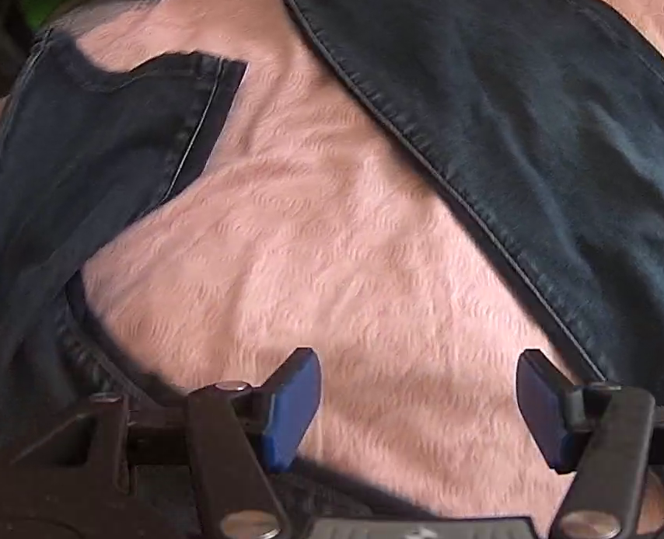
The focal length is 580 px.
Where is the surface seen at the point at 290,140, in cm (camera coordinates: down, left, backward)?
(-7.2, 2.4, -31.9)

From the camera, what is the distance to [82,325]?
26.1 cm

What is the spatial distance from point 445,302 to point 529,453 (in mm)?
80

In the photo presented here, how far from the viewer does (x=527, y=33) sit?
33.5 centimetres

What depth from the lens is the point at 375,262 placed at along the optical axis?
0.909ft

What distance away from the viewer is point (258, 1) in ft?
1.20

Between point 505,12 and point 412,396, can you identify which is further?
point 505,12

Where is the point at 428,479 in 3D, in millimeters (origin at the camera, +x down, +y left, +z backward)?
(89, -38, -228)

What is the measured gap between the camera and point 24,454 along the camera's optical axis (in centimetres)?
7.8

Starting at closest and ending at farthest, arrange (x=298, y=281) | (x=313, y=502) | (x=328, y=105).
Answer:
1. (x=313, y=502)
2. (x=298, y=281)
3. (x=328, y=105)

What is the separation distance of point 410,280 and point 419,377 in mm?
48

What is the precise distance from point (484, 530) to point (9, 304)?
0.26 meters

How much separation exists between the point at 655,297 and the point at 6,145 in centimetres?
34.2

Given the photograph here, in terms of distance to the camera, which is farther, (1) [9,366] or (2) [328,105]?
(2) [328,105]

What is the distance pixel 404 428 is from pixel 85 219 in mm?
187

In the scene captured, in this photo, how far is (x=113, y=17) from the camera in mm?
357

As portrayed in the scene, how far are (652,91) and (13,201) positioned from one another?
14.94 inches

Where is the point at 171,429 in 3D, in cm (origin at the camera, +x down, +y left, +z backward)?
(2.8, 2.8, -9.4)

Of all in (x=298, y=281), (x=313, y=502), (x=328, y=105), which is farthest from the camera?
(x=328, y=105)

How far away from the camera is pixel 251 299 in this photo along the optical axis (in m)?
0.27

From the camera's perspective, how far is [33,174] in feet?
0.90

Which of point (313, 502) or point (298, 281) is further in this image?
point (298, 281)

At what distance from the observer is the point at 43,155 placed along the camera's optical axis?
0.928ft
